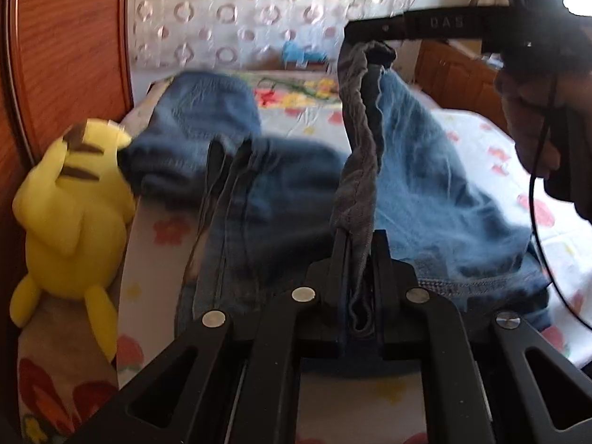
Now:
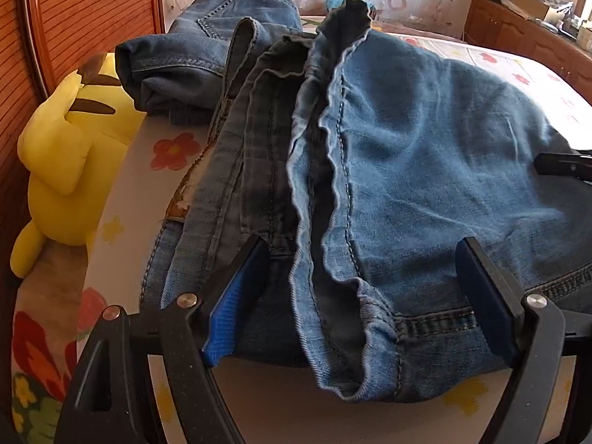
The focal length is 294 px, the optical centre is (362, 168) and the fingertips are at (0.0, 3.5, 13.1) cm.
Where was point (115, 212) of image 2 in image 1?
[133, 279]
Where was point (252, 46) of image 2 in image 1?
[225, 160]
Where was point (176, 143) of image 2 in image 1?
[171, 224]
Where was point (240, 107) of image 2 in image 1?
[222, 205]
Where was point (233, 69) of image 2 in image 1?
[212, 177]
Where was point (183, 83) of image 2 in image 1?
[173, 180]
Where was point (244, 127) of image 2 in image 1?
[225, 218]
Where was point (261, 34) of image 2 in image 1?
[229, 150]
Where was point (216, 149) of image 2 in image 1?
[209, 234]
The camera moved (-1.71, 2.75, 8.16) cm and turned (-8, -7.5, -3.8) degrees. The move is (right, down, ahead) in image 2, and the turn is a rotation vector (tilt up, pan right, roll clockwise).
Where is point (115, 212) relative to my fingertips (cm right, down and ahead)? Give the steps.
Same point in image 1: (133, 279)
Lens distortion: too large to triangulate
Depth by eye ~ 14.3 cm
Right of the camera ~ -16.6 cm
Down from the camera ~ 2.9 cm
From the fingertips = (right, down, depth) - fingertips = (-16.6, 2.9, 14.3) - (0.0, 3.5, 13.1) = (-16.6, -0.6, 1.2) cm
Between the fingers? no
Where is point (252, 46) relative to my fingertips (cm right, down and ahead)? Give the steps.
Same point in image 1: (225, 160)
Lens distortion: too large to triangulate
Depth by eye ~ 14.8 cm
Right of the camera ~ -6.2 cm
Down from the camera ~ -6.9 cm
From the fingertips = (right, down, depth) - fingertips = (-6.2, -6.9, 14.8) - (0.0, 3.5, 13.1) = (-6.2, -10.4, 1.7) cm
Between the fingers? no
